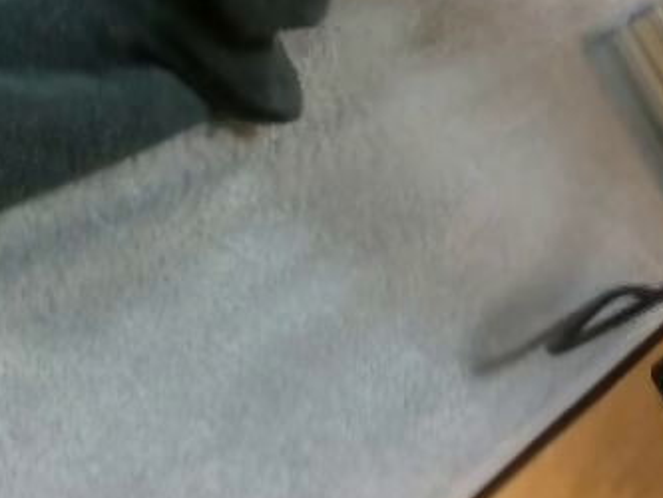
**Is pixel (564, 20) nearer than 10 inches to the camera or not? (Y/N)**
N

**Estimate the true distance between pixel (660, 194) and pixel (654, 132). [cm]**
about 3.0 centimetres

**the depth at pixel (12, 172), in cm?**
about 34.7 centimetres

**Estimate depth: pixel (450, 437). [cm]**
about 43.0 centimetres

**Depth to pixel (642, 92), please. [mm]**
about 565 millimetres

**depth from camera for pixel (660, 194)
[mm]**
about 560 millimetres

